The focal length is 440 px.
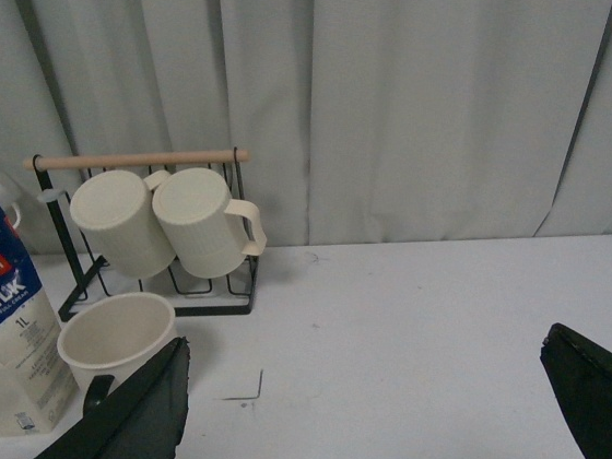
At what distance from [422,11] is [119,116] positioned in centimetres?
34.9

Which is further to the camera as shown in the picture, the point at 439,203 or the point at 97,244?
the point at 439,203

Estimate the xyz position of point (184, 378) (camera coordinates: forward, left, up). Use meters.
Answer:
(0.096, 0.027, -0.033)

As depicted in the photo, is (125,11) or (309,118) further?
(309,118)

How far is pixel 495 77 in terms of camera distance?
1.605 ft

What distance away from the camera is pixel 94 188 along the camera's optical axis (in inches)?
16.99

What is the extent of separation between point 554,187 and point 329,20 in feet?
1.209

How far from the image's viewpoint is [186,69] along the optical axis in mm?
470

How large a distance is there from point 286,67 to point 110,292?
343 millimetres

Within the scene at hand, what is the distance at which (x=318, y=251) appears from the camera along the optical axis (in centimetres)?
62.2

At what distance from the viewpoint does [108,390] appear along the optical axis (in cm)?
32.6

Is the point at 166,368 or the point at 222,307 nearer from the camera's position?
the point at 166,368

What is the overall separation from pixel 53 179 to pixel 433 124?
455 millimetres

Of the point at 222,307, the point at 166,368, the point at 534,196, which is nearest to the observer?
the point at 166,368

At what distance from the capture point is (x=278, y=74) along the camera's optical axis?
0.484 metres

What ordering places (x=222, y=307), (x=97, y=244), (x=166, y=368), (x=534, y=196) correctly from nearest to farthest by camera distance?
(x=166, y=368) < (x=97, y=244) < (x=222, y=307) < (x=534, y=196)

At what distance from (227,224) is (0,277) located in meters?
0.191

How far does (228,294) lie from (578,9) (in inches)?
19.46

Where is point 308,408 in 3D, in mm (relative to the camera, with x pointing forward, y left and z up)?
(390, -2, -163)

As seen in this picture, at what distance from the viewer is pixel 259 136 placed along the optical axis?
1.722 ft

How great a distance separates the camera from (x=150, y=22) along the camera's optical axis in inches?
17.36

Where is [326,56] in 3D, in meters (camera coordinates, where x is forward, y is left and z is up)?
(0.462, -0.021, 0.182)

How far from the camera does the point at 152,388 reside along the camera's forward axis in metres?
0.080
